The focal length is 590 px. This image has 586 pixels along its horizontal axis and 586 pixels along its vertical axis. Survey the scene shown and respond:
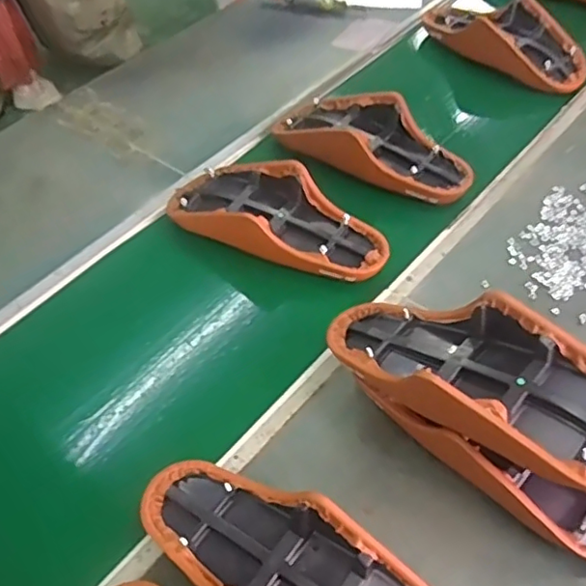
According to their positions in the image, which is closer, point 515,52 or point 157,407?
point 157,407

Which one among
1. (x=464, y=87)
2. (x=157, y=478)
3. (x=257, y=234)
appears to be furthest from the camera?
(x=464, y=87)

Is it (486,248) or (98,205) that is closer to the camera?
(486,248)

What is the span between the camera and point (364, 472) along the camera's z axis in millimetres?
858

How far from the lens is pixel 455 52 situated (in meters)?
1.67

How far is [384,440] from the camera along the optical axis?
893mm

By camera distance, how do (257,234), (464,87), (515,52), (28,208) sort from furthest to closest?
1. (464,87)
2. (515,52)
3. (28,208)
4. (257,234)

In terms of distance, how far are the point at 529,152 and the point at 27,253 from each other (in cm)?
114.9

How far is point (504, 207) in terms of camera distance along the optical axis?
120.6 cm

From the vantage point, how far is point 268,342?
1079mm

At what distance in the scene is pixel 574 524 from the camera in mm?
749

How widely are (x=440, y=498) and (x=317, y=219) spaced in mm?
602

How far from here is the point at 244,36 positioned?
1861 millimetres

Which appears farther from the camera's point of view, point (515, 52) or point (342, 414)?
point (515, 52)

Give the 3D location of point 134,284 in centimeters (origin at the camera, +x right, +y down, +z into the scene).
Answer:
(-34.5, -1.5, 129.2)

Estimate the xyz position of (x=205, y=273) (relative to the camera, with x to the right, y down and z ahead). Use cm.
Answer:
(-19.4, -3.8, 131.0)

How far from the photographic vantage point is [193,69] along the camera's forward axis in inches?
69.56

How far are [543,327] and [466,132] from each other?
110.6 cm

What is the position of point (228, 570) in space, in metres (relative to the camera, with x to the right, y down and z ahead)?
(-0.085, 0.364, 0.732)

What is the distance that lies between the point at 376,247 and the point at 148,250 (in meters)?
0.49

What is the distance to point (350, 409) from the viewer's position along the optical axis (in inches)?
36.91

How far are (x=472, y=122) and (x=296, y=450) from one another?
1.20 metres

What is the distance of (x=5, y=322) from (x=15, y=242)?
247mm
